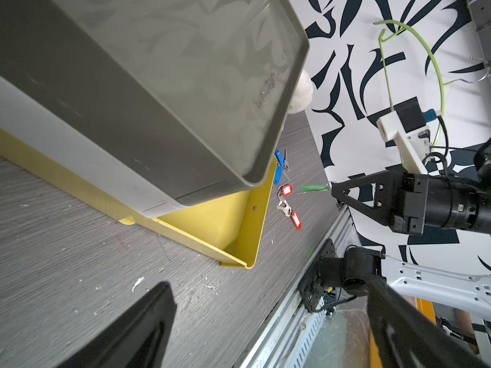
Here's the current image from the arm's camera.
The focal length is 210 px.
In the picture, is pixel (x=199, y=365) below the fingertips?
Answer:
yes
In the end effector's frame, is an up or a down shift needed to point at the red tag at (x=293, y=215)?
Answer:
down
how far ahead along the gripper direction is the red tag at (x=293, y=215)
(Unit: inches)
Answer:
13.7 inches
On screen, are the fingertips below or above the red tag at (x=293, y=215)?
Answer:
below
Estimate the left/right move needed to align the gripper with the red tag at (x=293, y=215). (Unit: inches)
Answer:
2.5 inches to the right
